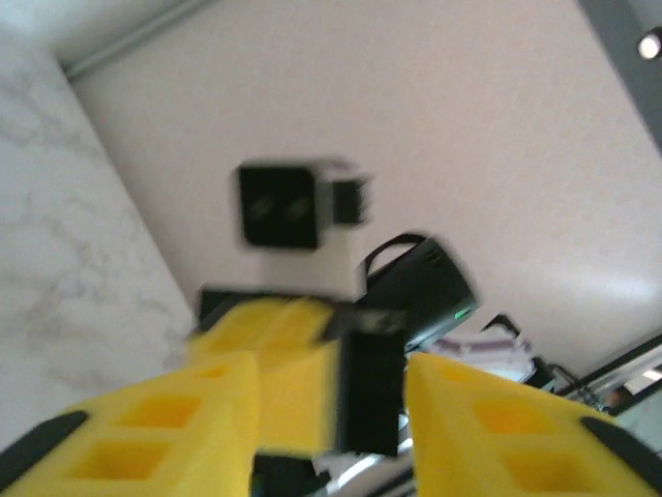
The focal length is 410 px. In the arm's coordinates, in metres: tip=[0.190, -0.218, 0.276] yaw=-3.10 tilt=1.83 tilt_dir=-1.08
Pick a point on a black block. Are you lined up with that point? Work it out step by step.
Black block: pixel (370, 399)
Going straight down, the gripper lands: left of the picture
Error right in the picture: about 0.038 m
Error up in the picture: about 0.079 m
Picture right, in the arm's axes = (cos(yaw), sin(yaw)) = (cos(-3.10), sin(-3.10)) = (-0.999, -0.042)
Picture up, in the arm's axes = (-sin(yaw), cos(yaw)) = (0.042, -0.999)
Move = error right * picture right + error up * picture up = 0.038 * (-0.999, -0.042) + 0.079 * (0.042, -0.999) = (-0.035, -0.081) m
Target = tip + move = (0.190, -0.218) + (-0.035, -0.081) = (0.155, -0.299) m
Distance to move = sqrt((-0.035)^2 + (-0.081)^2) = 0.088 m
Lined up (within 0.02 m)? 0.088 >= 0.02, so no
